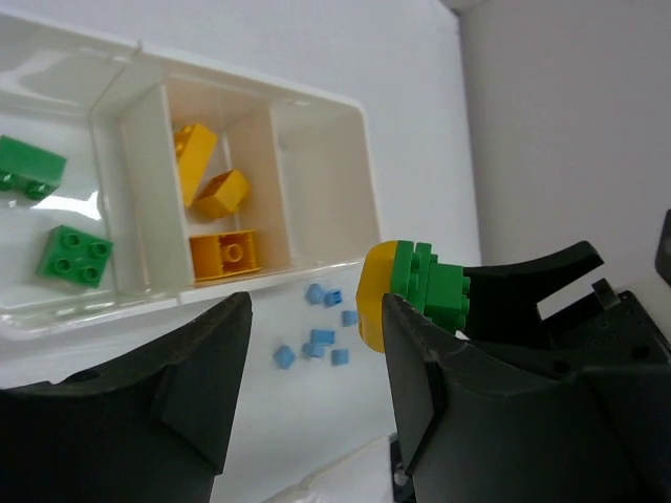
Q1. Which side of the white tray at (103, 102) is the yellow brick at (220, 199) on in the image, left or right?
a: left
b: right
A1. b

Q2. Someone wants to drag the yellow brick at (220, 199) to the green lego at (76, 256). Do they drag it right or left in the picture?
a: left
b: right
A2. a

Q3. quick one: in the image, would the white tray at (103, 102) go down or up to get to the green lego at (76, 256)?
a: up
b: down
A3. b

Q4. If the robot picked up the yellow brick at (220, 199), which way would it have to carry it in the image to reach the white tray at (103, 102), down or up?
a: up
b: down
A4. a

